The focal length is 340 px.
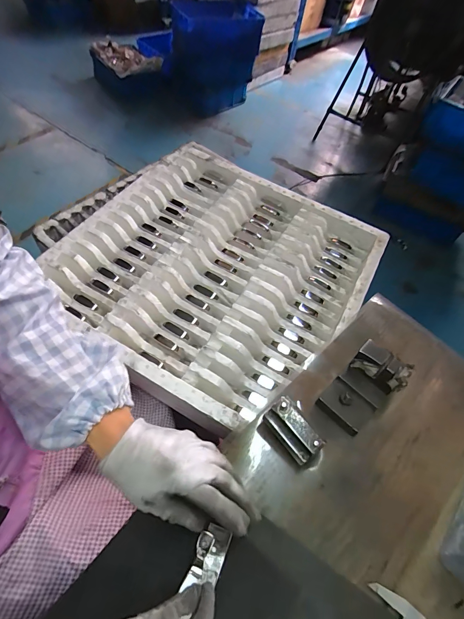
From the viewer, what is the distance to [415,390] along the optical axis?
0.487 meters

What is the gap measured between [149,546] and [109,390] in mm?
179

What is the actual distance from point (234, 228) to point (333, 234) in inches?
9.25

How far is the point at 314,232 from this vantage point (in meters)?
0.731

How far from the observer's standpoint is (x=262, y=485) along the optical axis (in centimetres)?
39.3

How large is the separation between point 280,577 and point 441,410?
317mm

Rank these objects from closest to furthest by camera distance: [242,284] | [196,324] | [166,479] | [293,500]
[166,479]
[293,500]
[196,324]
[242,284]

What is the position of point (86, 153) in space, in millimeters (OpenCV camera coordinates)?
(-931, -1002, 2162)

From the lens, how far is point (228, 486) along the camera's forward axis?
325mm

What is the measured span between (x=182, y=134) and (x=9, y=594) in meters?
2.491

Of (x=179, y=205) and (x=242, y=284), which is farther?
(x=179, y=205)

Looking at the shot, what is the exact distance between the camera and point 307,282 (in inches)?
27.06

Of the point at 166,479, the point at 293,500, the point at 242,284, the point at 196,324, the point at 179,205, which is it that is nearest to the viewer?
the point at 166,479

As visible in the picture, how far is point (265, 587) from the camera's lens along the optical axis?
13.23 inches

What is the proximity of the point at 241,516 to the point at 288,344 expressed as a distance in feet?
1.088

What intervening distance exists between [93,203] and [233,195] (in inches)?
13.84

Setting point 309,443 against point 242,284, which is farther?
point 242,284

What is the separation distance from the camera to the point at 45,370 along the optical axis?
1.093ft

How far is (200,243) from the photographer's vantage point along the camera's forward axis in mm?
671

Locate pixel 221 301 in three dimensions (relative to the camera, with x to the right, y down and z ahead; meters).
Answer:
(-0.021, -0.015, 0.647)

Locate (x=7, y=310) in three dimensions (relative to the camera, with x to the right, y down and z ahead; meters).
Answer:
(-0.229, 0.002, 0.343)

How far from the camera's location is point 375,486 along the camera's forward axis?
1.335 ft

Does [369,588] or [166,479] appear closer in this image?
[166,479]
